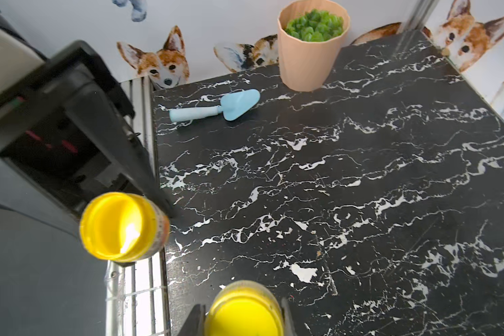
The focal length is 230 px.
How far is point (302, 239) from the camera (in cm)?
38.1
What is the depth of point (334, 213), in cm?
39.6
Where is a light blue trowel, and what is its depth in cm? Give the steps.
Location: (236, 102)
Edge pixels: (176, 122), (259, 99)
Apparent size = sqrt((259 - 176)^2 + (122 - 99)^2) = 86 px
Real size ≈ 18.5 cm
Distance from the camera = focal length * real size / apparent size = 230 * 18.5 / 86 = 49.5 cm
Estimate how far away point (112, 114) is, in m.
0.12
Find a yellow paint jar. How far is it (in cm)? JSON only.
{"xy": [124, 224], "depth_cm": 10.8}
